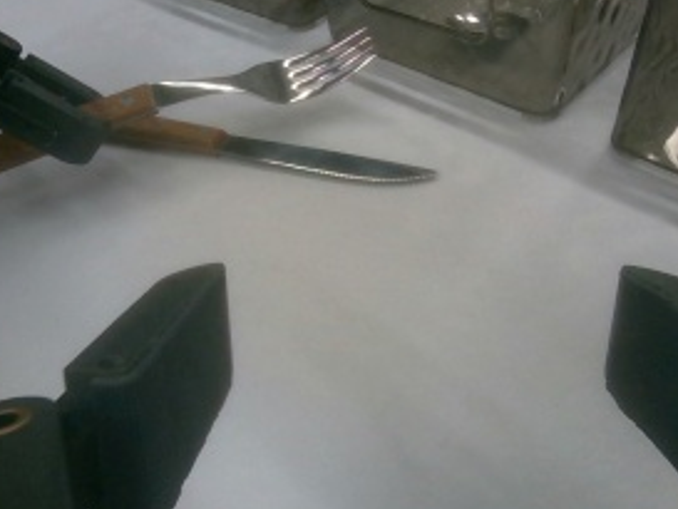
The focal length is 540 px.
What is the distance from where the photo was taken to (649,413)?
0.282ft

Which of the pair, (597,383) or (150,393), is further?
(597,383)

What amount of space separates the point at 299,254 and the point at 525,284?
0.088 metres

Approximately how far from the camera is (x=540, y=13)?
214 millimetres

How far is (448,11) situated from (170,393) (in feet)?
0.746

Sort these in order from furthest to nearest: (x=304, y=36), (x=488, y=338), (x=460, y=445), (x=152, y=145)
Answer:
(x=304, y=36) → (x=152, y=145) → (x=488, y=338) → (x=460, y=445)

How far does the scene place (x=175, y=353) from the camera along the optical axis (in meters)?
0.076

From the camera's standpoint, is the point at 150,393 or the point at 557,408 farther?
the point at 557,408

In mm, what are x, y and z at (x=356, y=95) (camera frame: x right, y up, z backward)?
(10, 84, -286)

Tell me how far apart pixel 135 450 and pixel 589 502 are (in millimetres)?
128

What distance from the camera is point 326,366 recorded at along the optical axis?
0.600 feet

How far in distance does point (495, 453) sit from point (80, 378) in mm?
126

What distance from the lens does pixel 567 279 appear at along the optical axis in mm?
191

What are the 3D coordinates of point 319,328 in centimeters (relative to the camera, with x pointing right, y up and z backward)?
(-0.7, -2.7, -19.3)

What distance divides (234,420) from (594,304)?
0.128 metres

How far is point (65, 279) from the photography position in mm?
228

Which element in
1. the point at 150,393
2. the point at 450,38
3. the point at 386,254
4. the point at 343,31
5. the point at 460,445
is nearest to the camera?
the point at 150,393

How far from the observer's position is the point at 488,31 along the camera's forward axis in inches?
9.32

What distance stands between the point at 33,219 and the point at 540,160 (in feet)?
0.761

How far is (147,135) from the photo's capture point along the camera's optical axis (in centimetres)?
27.0

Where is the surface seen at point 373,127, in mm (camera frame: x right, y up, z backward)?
(17, 62, -265)

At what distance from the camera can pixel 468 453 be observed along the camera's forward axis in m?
0.157

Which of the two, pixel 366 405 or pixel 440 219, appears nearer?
pixel 366 405
